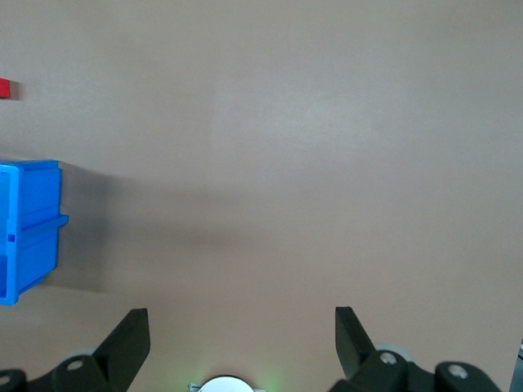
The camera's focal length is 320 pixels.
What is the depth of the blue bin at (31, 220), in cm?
63.2
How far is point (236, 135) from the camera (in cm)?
65.9
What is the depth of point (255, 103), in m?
0.649
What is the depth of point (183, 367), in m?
0.742
